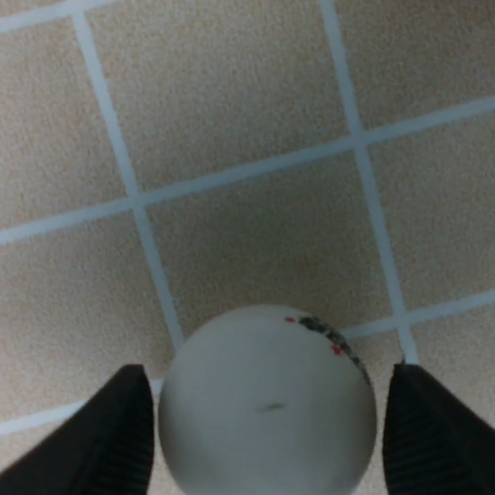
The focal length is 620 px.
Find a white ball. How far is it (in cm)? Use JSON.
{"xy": [266, 408], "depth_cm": 9.8}
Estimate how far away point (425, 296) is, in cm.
13.3
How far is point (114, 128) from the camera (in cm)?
12.7
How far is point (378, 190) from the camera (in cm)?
13.0
